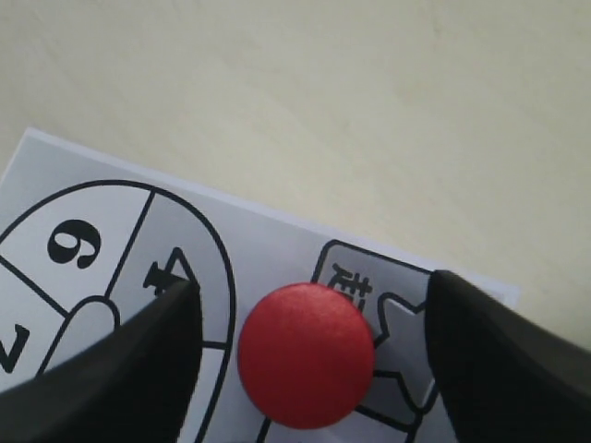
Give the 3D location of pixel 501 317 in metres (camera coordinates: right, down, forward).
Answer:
(0.040, 0.022, 0.090)

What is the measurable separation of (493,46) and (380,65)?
4.4 cm

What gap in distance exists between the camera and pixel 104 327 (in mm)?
178

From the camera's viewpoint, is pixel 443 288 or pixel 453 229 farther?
pixel 453 229

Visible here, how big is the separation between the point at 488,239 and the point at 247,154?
98mm

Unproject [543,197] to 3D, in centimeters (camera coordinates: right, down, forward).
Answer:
(8.9, -0.2, 16.5)

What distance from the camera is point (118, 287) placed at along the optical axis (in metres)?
0.18

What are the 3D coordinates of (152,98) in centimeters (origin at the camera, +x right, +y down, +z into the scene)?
(-6.3, -4.7, 20.3)

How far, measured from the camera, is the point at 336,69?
7.56 inches

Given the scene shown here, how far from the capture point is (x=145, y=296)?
17.9cm

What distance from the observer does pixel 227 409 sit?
6.39 inches

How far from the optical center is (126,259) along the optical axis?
18.4 cm

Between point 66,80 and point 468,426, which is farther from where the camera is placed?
point 66,80

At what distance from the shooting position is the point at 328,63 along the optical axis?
19.4cm

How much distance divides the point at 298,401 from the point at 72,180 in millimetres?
144

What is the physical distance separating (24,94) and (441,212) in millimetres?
194

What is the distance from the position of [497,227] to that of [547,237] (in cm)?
1.6

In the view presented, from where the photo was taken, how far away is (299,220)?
177 millimetres

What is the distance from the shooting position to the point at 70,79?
0.697 ft

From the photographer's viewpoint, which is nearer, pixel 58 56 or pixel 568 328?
pixel 568 328

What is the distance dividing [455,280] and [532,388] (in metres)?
0.04

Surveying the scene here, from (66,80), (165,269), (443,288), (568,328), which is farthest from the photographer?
(66,80)

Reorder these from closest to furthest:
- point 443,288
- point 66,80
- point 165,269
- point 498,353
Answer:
point 498,353 → point 443,288 → point 165,269 → point 66,80
